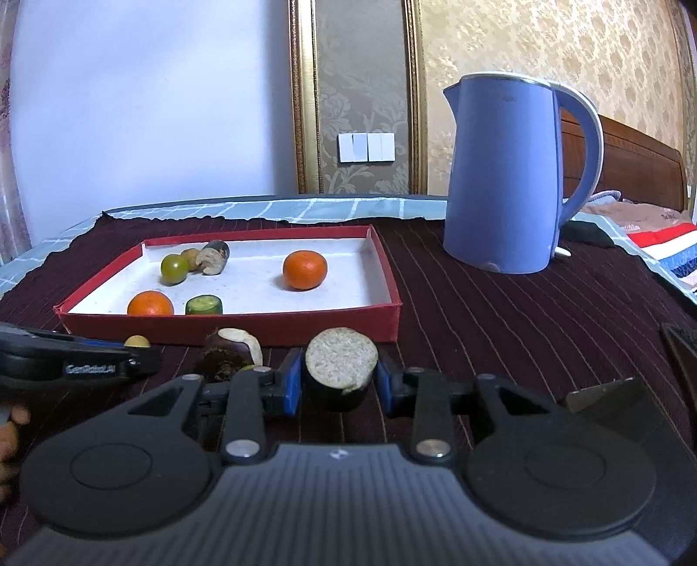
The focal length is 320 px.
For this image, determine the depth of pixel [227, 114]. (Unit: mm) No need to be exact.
913
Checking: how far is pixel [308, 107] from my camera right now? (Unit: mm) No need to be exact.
838
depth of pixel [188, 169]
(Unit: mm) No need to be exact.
970
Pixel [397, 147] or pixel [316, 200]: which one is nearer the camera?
pixel [316, 200]
